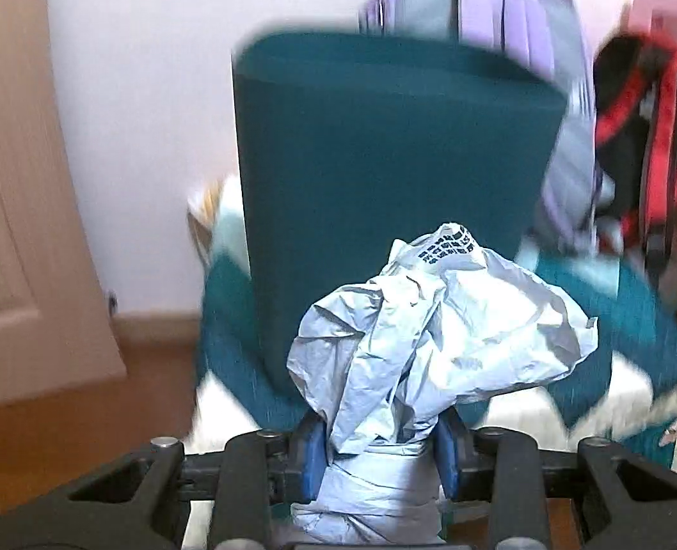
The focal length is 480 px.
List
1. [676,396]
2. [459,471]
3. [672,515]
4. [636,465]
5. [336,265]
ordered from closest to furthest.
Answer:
1. [672,515]
2. [636,465]
3. [459,471]
4. [336,265]
5. [676,396]

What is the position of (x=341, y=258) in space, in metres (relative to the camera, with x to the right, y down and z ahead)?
(0.002, -0.011, 0.306)

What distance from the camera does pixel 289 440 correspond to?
0.107 m

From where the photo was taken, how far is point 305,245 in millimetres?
302

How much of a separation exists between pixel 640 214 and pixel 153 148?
745 millimetres

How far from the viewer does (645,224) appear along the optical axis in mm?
568

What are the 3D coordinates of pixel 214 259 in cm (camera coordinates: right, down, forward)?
(-15.6, -1.9, 58.9)

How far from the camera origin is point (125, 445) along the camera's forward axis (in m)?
0.768

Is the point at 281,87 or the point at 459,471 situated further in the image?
the point at 281,87

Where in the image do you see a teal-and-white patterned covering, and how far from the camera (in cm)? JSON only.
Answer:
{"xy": [629, 330], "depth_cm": 51.0}

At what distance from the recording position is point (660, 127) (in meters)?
0.553

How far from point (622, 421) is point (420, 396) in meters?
0.495

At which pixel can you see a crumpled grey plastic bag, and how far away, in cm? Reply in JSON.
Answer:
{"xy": [438, 330], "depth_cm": 12.2}

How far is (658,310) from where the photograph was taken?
1.783ft

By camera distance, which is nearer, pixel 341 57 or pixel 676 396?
pixel 341 57

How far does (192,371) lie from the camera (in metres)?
0.913

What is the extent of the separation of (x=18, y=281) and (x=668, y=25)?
1.161 metres

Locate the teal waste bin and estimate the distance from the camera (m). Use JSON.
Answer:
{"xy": [386, 144], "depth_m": 0.252}

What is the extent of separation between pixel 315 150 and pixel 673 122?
574 millimetres

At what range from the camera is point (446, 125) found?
9.61 inches
